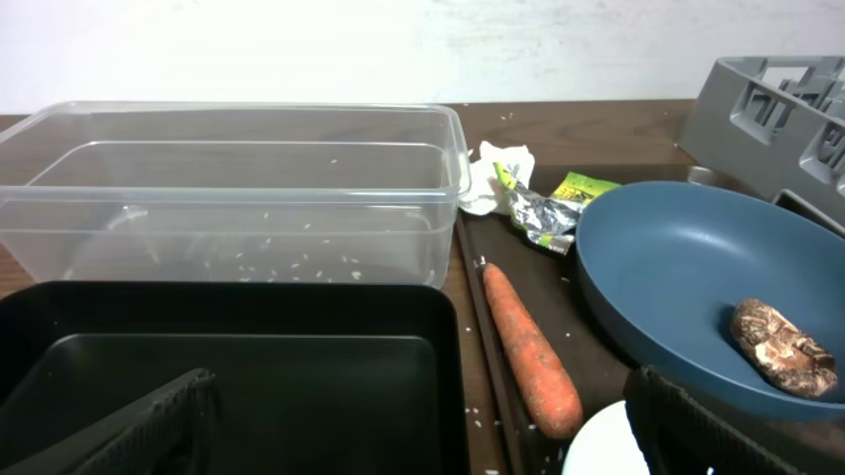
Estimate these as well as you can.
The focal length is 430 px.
<question>How far do the arm's fingertips sit from the carrot at pixel column 547, row 388 in centimeters? Digits only.</question>
<answer>15.9</answer>
<question>Tell me how far the end effector's fingertips are from the black tray at pixel column 333, row 356. I need it in centimeters. Digits only.</question>
<answer>19.0</answer>
